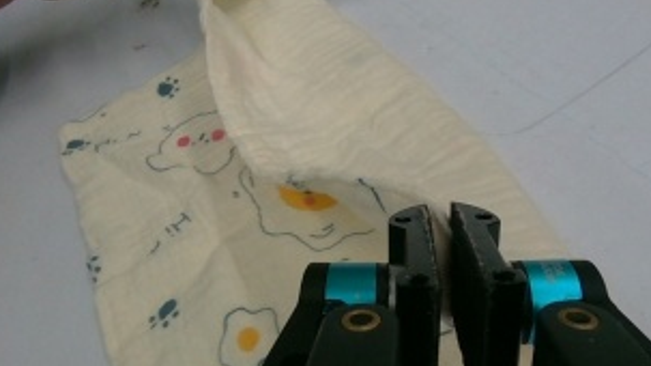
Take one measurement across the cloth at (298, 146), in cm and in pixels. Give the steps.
Physical span ≈ 19.7 cm
Endpoints: (83, 234), (432, 92)
Span in the image = √((432 − 83)² + (234 − 92)²) = 377 px
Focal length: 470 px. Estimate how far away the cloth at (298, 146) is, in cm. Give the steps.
Depth = focal length × physical span / span in the image = 470 × 19.7 / 377 = 24.6 cm
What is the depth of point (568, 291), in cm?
8.1
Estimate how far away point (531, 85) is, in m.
0.23
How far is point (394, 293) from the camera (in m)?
0.08
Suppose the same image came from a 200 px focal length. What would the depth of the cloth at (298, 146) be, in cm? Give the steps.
Depth = focal length × physical span / span in the image = 200 × 19.7 / 377 = 10.5 cm
